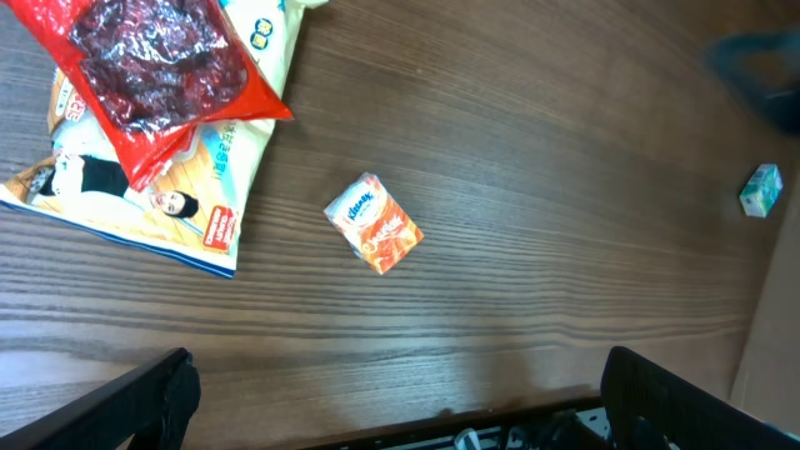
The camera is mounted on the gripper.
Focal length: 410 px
Looking at the gripper, is the red bag at (151, 56) off to its left or its right? Answer: left
For the small orange pack at (365, 213), what's the left/right correction for the gripper? Answer: 2.6 cm to the left
Project the fingertip-to-small orange pack at (365, 213) vector onto the approach axis: how long is it? Answer: 22.7 cm
From the fingertips, how far forward (along the gripper axis) is the red bag at (151, 56)? Answer: 16.9 cm
